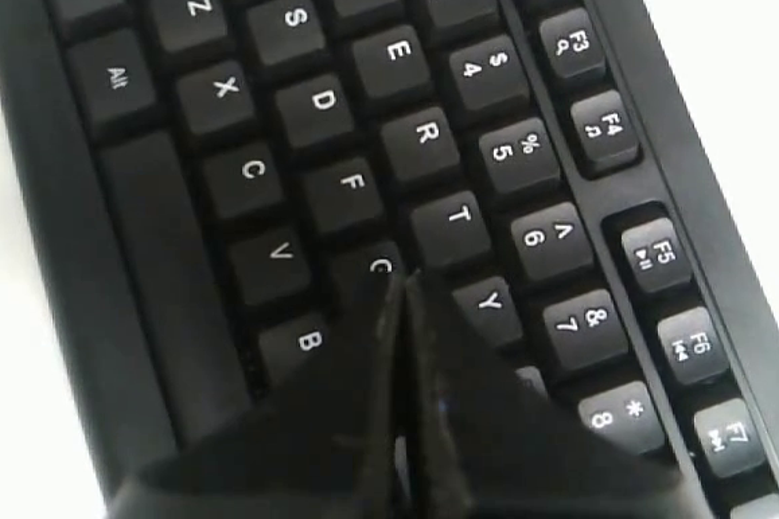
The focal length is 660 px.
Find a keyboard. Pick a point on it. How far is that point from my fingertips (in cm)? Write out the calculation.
Where the fingertips would meet: at (403, 356), depth ≈ 12.0 cm
Keyboard: at (285, 85), depth ≈ 14.1 cm
Ahead = object depth - fingertip depth = 14.1 - 12.0 = 2.1 cm
Right of the fingertips ≈ -2.5 cm
Down from the fingertips ≈ -5.2 cm
Straight-line distance = sqrt(ahead^2 + right^2 + down^2) = sqrt(2.1^2 + (-2.5)^2 + (-5.2)^2) = 6.1 cm
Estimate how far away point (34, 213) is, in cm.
14.5
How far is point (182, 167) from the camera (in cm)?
14.0
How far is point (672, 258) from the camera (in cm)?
13.4
